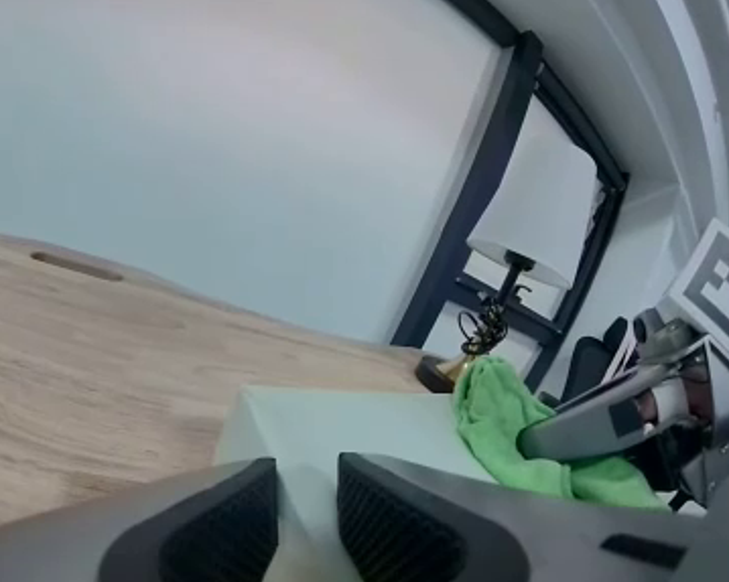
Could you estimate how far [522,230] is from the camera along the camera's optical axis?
0.37m

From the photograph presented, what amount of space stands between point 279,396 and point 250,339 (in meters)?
0.20

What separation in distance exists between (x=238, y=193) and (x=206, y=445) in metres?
0.66

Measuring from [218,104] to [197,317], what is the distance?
0.57 meters

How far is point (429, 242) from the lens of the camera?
964mm

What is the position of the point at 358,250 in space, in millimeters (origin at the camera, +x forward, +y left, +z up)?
(866, 16, 115)

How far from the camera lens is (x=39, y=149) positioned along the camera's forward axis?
1.403 feet

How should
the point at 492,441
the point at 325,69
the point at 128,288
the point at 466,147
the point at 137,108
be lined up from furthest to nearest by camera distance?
the point at 466,147 > the point at 325,69 > the point at 137,108 > the point at 128,288 > the point at 492,441

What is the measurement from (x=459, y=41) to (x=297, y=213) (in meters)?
0.74

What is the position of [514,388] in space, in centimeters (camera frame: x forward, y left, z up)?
(20.5, -10.7, -6.6)

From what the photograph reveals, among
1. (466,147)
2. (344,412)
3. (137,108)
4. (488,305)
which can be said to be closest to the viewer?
(344,412)

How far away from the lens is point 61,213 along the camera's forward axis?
49.5 centimetres

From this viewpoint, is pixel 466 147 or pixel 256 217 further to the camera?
pixel 466 147

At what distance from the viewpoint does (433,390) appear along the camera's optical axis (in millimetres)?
419

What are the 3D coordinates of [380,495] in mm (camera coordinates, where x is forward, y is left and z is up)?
(87, -7, -65)

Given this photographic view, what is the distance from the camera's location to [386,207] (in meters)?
0.86

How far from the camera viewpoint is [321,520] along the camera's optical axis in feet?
0.32

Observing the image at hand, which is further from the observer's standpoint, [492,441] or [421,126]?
[421,126]

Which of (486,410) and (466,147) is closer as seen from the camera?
(486,410)

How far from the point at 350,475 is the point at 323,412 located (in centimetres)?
4.7

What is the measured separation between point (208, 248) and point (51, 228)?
0.40m

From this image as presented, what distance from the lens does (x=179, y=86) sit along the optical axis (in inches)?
21.37

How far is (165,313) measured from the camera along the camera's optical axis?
275 millimetres
